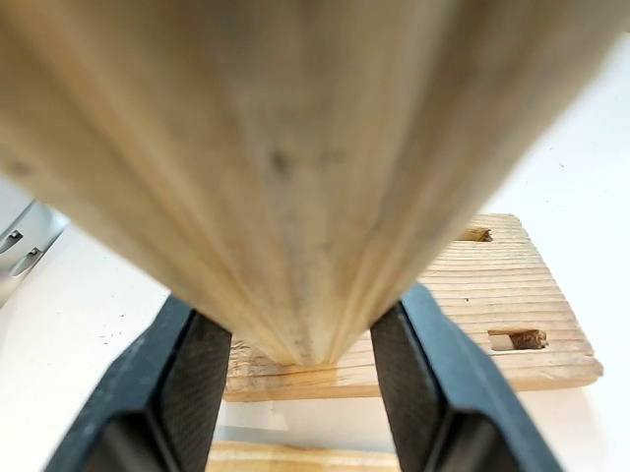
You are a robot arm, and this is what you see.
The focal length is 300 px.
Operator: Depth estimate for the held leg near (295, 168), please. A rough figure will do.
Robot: About 4cm
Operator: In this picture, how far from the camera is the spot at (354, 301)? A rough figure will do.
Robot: About 7cm
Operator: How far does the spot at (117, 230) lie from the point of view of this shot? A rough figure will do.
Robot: About 5cm
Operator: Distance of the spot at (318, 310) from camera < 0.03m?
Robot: No
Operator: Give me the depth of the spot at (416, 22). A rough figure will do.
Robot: About 3cm
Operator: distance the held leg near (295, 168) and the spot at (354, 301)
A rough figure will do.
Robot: About 4cm
